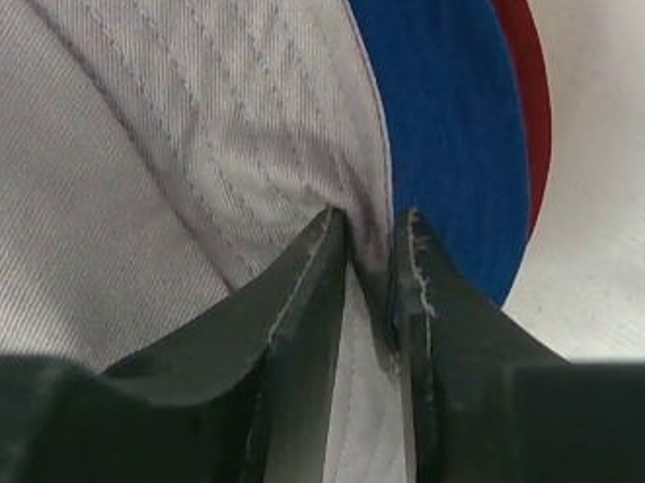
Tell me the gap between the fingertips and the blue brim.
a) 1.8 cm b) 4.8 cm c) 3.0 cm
b
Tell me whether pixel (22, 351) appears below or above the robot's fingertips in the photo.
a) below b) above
a
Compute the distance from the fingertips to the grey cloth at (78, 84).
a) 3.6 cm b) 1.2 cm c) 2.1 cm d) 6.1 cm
d
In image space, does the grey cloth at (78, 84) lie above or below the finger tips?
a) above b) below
a
